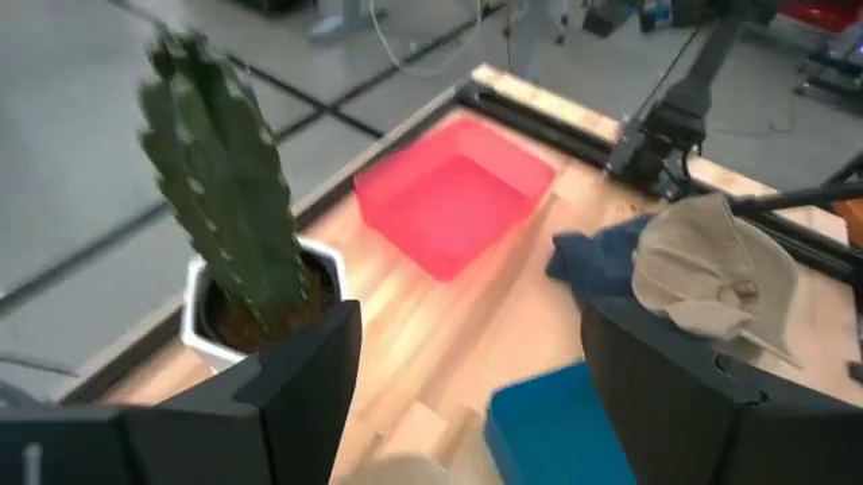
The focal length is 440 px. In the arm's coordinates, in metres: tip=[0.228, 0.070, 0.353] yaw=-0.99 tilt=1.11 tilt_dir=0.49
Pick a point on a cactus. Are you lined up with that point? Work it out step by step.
Cactus: pixel (221, 175)
Going straight down, the gripper lands: below the image
Gap right in the image ~ -0.107 m
Gap up in the image ~ 0.111 m
Image right, in the arm's axes = (cos(yaw), sin(yaw)) = (cos(-0.99), sin(-0.99)) = (0.549, -0.836)
Image up, in the arm's axes = (-sin(yaw), cos(yaw)) = (0.836, 0.549)
Move = gap right * image right + gap up * image up = -0.107 * (0.549, -0.836) + 0.111 * (0.836, 0.549) = (0.034, 0.150) m
Target = tip + move = (0.228, 0.070) + (0.034, 0.150) = (0.262, 0.220) m
Distance to move = sqrt(0.034**2 + 0.150**2) = 0.154 m
Lined up (within 0.02 m)? 0.154 >= 0.02, so no
